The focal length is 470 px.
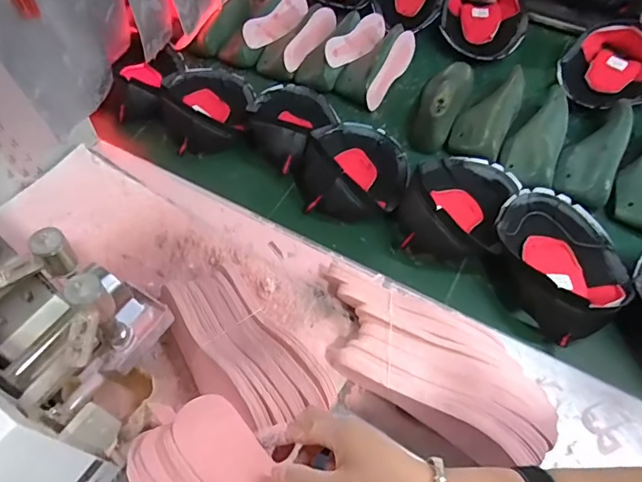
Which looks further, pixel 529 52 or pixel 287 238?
pixel 529 52

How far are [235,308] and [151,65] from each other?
22.46 inches

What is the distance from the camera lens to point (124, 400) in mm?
546

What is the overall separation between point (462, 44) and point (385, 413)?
813 millimetres

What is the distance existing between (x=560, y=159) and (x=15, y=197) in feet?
2.949

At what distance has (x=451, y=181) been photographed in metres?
0.800

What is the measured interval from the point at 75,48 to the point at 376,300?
564 mm

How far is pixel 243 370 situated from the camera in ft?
1.687

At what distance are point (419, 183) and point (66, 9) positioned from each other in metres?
0.557

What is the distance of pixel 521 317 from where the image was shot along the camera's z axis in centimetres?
67.5

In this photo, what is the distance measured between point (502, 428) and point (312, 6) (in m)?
0.923

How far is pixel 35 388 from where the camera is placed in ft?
1.190

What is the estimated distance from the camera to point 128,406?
542 mm

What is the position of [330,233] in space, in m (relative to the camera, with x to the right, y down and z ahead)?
(0.015, -0.012, 0.754)

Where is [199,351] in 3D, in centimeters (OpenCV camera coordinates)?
(-14.1, 12.8, 54.3)

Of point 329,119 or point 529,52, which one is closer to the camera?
point 329,119

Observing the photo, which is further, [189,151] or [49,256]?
[189,151]

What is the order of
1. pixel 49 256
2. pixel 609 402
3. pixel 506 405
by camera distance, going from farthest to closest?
pixel 609 402, pixel 506 405, pixel 49 256

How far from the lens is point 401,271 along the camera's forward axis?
28.37 inches

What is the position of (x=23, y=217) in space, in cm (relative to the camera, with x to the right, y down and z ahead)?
(-44.5, -3.5, 69.2)

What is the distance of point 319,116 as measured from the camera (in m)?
0.874

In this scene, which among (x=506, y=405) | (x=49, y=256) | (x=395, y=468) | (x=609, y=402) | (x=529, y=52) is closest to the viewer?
(x=395, y=468)

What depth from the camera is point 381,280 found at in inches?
26.73
